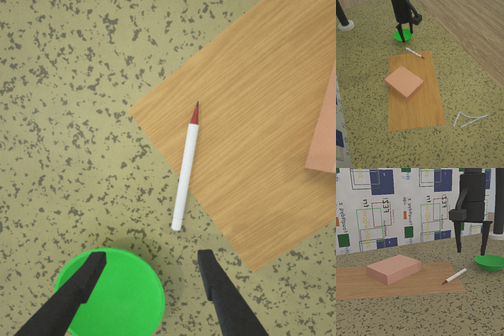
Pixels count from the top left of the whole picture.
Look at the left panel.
How far into the scene is the bowl at pixel (118, 296), counting from the camera in centimetres? about 18.6 centimetres
Range to the pen at pixel (186, 170) in centimetres? about 16.3 centimetres
From this vantage point, how far off is point (104, 92) in centimetres? about 16.6 centimetres
